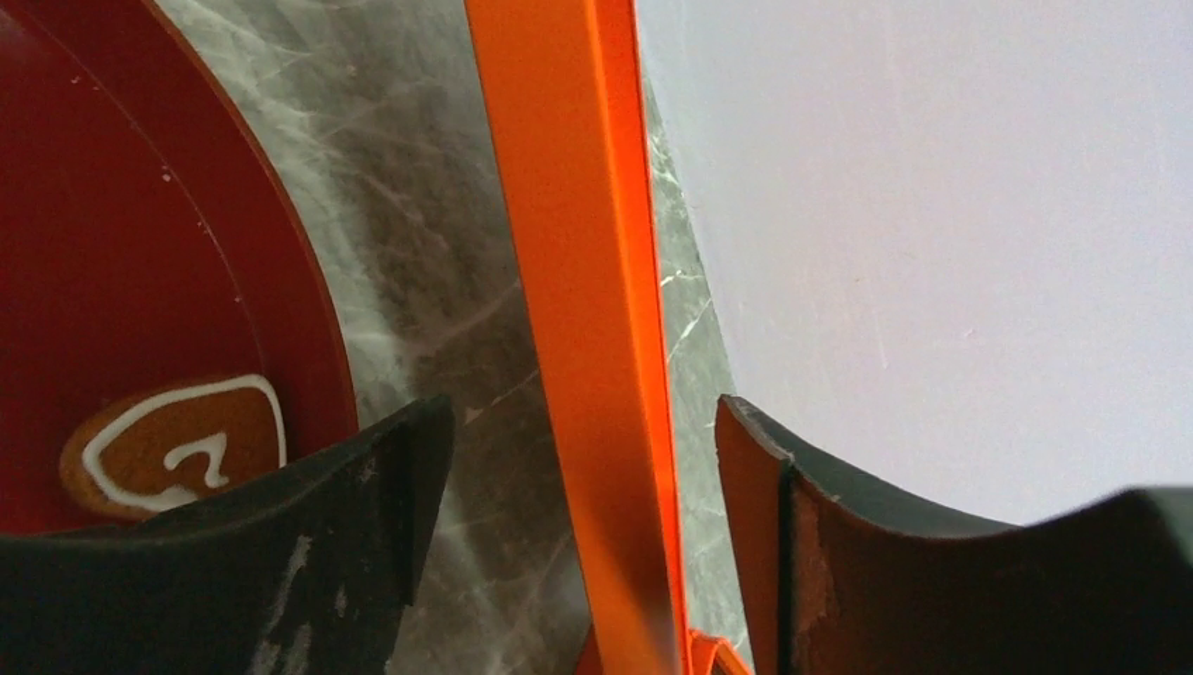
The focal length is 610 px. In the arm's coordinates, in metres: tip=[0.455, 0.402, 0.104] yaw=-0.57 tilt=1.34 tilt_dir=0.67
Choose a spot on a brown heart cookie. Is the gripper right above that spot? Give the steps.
Brown heart cookie: at (184, 442)
Spot straight below the gripper: (367, 438)
Offset right in the picture ~ -0.058 m
Offset up in the picture ~ -0.008 m
Picture right, in the arm's axes = (cos(yaw), sin(yaw)) = (cos(-0.57), sin(-0.57)) = (0.842, -0.540)
Picture up, in the arm's axes = (-sin(yaw), cos(yaw)) = (0.540, 0.842)
Move = offset right * picture right + offset up * picture up = -0.058 * (0.842, -0.540) + (-0.008) * (0.540, 0.842) = (-0.053, 0.025) m
New position = tip + move = (0.455, 0.402) + (-0.053, 0.025) = (0.402, 0.427) m
Length of the move = sqrt((-0.053)**2 + 0.025**2) = 0.059 m
Lined up (within 0.02 m)? 0.059 >= 0.02, so no
